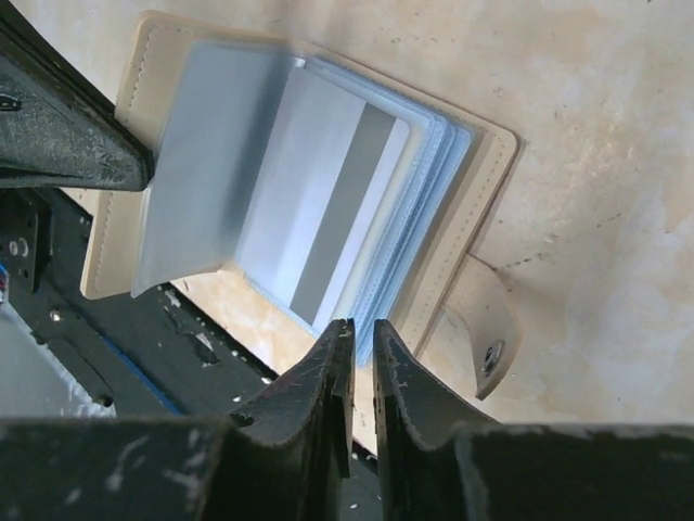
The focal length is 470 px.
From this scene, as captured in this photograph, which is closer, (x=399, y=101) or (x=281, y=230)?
(x=399, y=101)

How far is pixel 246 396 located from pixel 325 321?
82 millimetres

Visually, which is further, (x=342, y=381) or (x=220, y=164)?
(x=220, y=164)

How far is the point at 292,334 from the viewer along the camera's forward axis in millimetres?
212

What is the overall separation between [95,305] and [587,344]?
11.27 inches

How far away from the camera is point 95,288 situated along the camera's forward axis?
0.550 feet

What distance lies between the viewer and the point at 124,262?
6.62 inches

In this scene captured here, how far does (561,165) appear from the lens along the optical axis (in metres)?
0.135

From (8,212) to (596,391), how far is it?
38.2 cm

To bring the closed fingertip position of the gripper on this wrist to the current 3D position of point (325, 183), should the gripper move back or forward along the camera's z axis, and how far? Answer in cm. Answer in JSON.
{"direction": "forward", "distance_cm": 2.0}

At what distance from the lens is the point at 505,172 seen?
0.144 m

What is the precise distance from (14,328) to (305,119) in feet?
1.133

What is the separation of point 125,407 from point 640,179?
11.88 inches

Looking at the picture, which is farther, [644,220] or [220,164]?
[220,164]

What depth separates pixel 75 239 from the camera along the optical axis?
311 millimetres

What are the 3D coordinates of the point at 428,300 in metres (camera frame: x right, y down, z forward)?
(0.030, 0.014, 0.167)

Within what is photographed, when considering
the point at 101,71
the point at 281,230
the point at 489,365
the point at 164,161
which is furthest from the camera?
the point at 101,71

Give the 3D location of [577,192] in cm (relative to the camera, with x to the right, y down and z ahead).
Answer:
(6.7, -2.0, 13.3)

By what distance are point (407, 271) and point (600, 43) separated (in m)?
0.088

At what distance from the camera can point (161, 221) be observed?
163 millimetres

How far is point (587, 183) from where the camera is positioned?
0.431 ft

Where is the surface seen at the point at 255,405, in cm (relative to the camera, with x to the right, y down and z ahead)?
(-1.6, 2.5, 8.3)

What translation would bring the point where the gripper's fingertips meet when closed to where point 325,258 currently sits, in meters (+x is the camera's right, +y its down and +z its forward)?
(-0.012, -0.022, 0.026)

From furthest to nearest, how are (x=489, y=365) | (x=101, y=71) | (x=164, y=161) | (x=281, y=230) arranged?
(x=101, y=71)
(x=281, y=230)
(x=164, y=161)
(x=489, y=365)

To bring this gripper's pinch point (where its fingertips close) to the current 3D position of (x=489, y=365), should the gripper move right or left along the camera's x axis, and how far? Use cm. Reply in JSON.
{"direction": "right", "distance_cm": 3.6}

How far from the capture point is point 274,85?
6.60 inches

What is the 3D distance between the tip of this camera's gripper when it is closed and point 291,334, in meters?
0.071
